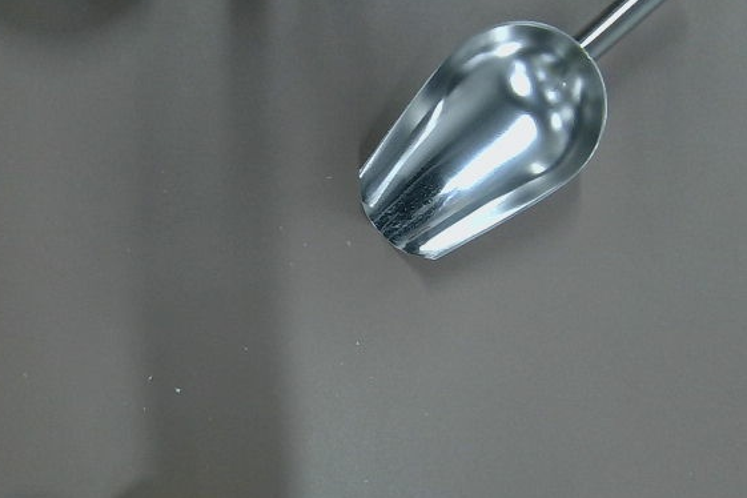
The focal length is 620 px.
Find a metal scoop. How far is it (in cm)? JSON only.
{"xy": [505, 123], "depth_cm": 36.0}
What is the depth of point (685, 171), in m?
0.375
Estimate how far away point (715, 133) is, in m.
0.374
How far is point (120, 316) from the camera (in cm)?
39.5
